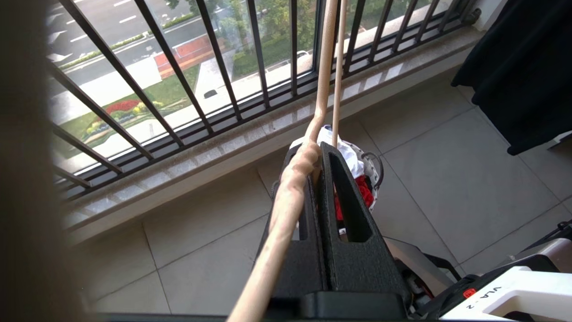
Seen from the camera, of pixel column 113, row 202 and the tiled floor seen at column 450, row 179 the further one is the tiled floor seen at column 450, row 179.
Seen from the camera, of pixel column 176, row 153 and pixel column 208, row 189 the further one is pixel column 208, row 189.
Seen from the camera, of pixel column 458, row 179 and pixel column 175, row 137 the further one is pixel column 458, row 179.
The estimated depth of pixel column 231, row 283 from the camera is 1.36 m.
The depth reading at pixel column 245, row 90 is 1.25 m.
